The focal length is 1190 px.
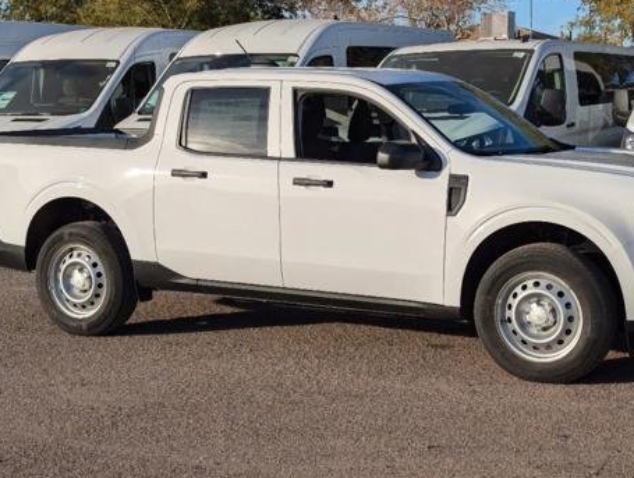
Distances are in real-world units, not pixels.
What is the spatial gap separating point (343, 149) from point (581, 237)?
4.94 ft

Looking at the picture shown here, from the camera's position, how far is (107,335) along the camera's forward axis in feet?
26.0

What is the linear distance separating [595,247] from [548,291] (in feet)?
1.24

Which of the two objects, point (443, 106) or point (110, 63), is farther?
point (110, 63)

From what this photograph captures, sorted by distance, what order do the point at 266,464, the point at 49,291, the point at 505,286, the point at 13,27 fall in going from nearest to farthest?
the point at 266,464 < the point at 505,286 < the point at 49,291 < the point at 13,27

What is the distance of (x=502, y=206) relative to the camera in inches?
255

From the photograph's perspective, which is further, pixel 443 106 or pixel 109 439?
pixel 443 106

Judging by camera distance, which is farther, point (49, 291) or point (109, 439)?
point (49, 291)

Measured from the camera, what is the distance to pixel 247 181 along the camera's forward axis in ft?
23.7

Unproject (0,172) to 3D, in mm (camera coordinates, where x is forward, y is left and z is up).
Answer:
(8247, 2181, 462)

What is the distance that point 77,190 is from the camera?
25.8ft

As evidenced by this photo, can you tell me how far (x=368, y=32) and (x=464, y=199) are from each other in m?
9.15

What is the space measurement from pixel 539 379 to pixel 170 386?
2.02m

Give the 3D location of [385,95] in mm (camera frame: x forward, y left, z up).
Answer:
(6992, -403, 848)

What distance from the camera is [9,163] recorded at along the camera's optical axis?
821cm

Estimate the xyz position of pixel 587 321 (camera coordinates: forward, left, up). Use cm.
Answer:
(627, -143, -44)

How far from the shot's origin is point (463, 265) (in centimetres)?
661

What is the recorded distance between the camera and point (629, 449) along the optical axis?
17.6 feet

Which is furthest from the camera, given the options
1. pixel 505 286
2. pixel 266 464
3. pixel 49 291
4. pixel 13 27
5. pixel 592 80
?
pixel 13 27

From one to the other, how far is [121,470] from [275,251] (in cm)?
223

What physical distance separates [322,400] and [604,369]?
5.54 feet

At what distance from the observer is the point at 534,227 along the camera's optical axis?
260 inches

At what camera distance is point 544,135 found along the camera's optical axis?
7680 millimetres
